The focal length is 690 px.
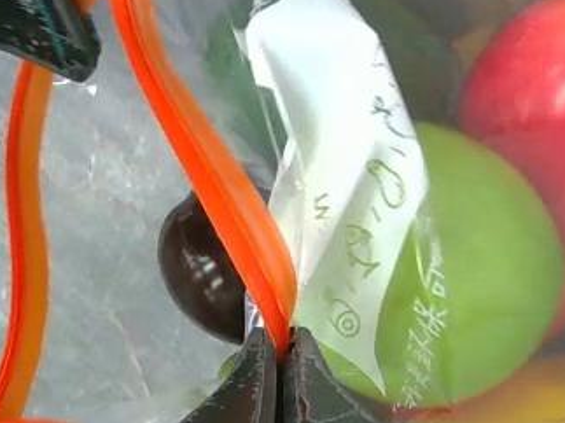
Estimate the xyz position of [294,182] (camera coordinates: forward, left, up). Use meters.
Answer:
(0.148, -0.003, 0.006)

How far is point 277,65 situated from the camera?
0.155 meters

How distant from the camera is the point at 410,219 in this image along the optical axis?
14.3 cm

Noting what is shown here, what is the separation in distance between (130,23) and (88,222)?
0.605 ft

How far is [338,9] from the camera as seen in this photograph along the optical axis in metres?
0.159

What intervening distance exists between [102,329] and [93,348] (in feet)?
0.036

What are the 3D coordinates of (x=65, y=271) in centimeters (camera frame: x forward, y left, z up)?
(33.2, 10.6, -3.0)

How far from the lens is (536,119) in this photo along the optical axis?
0.685 ft

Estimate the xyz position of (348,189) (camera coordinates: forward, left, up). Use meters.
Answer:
(0.144, -0.014, 0.004)

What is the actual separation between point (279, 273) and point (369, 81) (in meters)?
0.048

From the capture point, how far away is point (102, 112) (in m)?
0.327

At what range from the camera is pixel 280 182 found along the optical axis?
0.148 metres

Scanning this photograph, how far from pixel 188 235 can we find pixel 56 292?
133mm

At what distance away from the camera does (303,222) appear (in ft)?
0.476

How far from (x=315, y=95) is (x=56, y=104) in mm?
216

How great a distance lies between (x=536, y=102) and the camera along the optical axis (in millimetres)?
209

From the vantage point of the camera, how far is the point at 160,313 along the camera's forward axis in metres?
0.321
